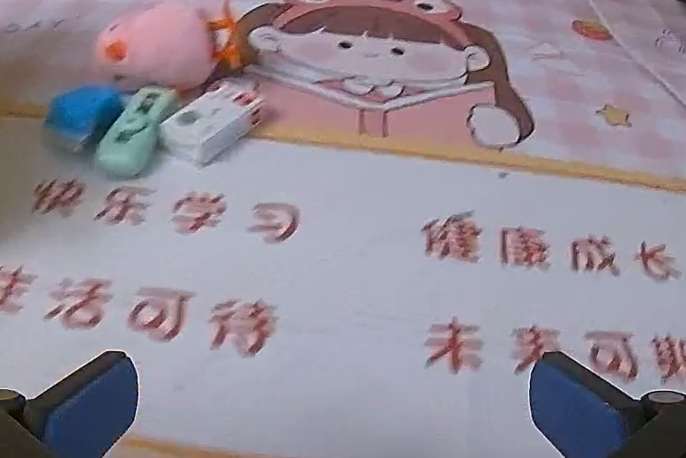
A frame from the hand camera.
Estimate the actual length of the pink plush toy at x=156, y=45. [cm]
8.7 cm.
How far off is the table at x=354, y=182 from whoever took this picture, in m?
0.347 m.
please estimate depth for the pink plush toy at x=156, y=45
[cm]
36.8 cm.
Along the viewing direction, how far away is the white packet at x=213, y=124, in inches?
13.8 in.
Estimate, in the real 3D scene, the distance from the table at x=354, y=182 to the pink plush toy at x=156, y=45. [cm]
14.2 cm.
